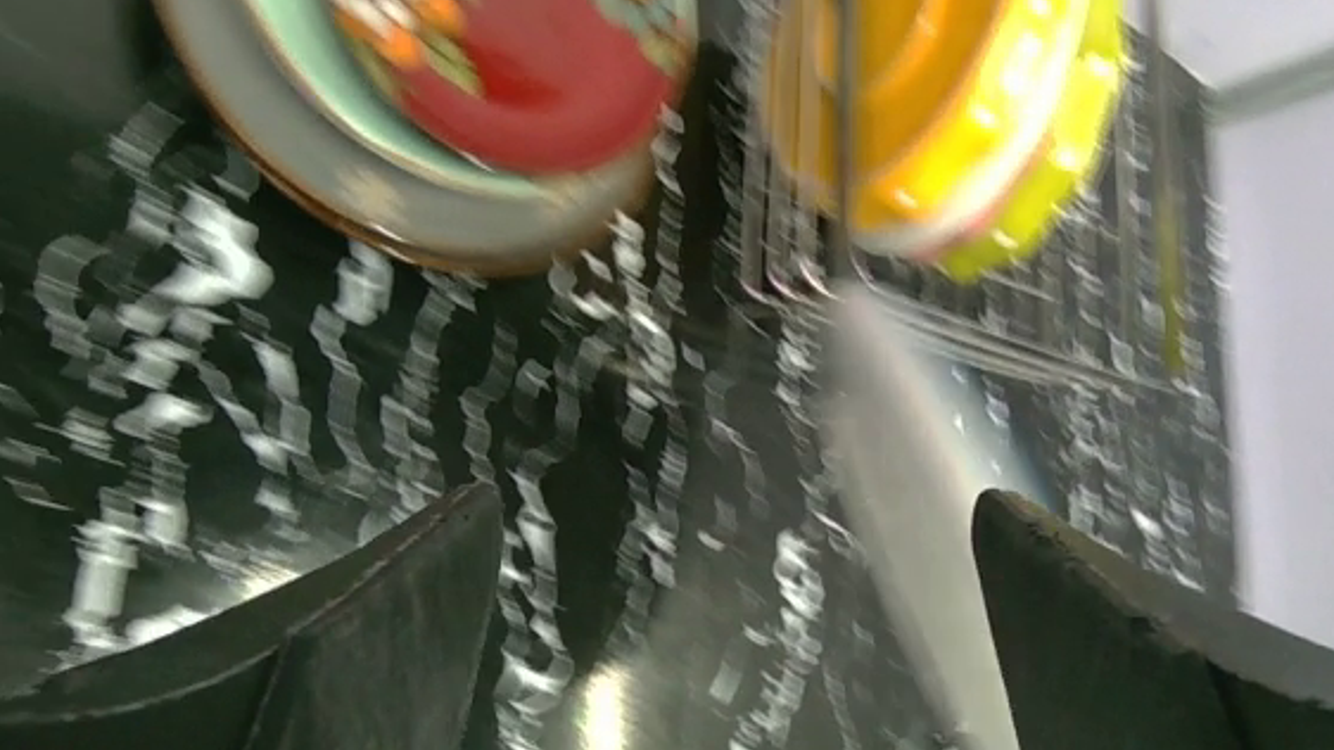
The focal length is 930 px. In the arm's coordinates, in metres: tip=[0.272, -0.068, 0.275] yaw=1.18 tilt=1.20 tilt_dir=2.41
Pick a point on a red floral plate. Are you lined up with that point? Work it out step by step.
Red floral plate: at (497, 5)
Where the gripper would land if lowered straight down: (287, 542)
Error right in the image ≈ 0.042 m
Error up in the image ≈ 0.220 m
Image right, in the arm's axes = (cos(yaw), sin(yaw)) = (cos(1.18), sin(1.18)) = (0.381, 0.925)
Image up, in the arm's axes = (-sin(yaw), cos(yaw)) = (-0.925, 0.381)
Move = error right · image right + error up · image up = 0.042 · (0.381, 0.925) + 0.220 · (-0.925, 0.381) = (-0.187, 0.123) m
Goal = tip + move = (0.272, -0.068) + (-0.187, 0.123) = (0.085, 0.055) m
Distance to move = √((-0.187)² + 0.123²) = 0.224 m
Lined up (within 0.02 m)? 0.224 ≥ 0.02, so no
